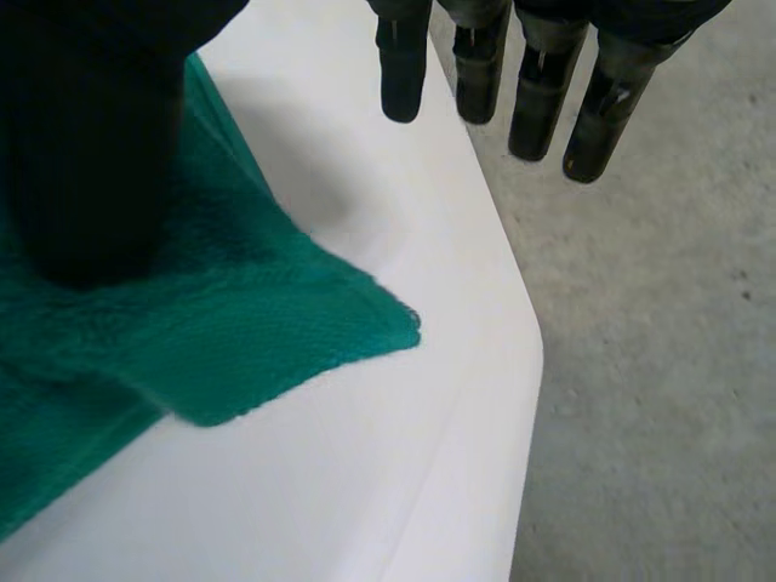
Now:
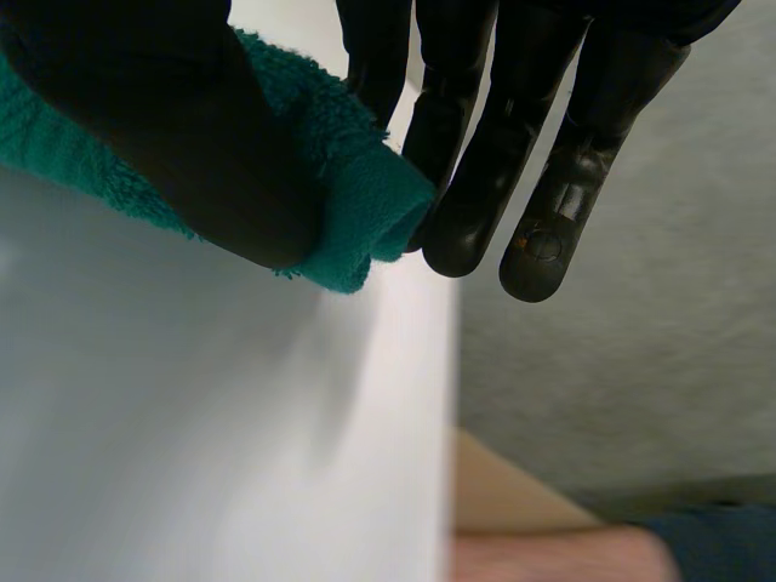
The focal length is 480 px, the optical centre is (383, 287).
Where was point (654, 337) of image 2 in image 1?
out of view
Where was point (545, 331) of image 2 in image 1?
[543, 544]
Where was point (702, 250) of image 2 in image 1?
[749, 557]
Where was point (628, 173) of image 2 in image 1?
[701, 450]
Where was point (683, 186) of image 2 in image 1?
[755, 489]
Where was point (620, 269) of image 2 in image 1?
[649, 529]
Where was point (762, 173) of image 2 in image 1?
out of view
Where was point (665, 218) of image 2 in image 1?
[720, 508]
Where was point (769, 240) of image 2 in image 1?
out of view
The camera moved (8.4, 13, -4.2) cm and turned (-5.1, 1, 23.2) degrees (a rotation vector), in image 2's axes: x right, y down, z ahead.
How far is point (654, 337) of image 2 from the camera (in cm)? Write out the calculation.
Match in image 1: out of view, so can't triangulate
Estimated depth ≈ 76.0 cm
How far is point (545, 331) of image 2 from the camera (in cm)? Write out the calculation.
Match in image 1: (543, 544)
Lens distortion: small
Without the rotation = (543, 544) rotated by (5.1, -1, -23.2) degrees = (605, 414)
Shift in y = 414 − 331 = 83 px
Pixels from centre = 414 − 287 = 127 px
Depth = (focal length × move down − pixels from centre × move ahead) ÷ shift = (480 × 13 − 127 × (-4.2)) ÷ 83 = (6240 − (-533.4)) ÷ 83 = 6773.4 ÷ 83 = 81.6 cm
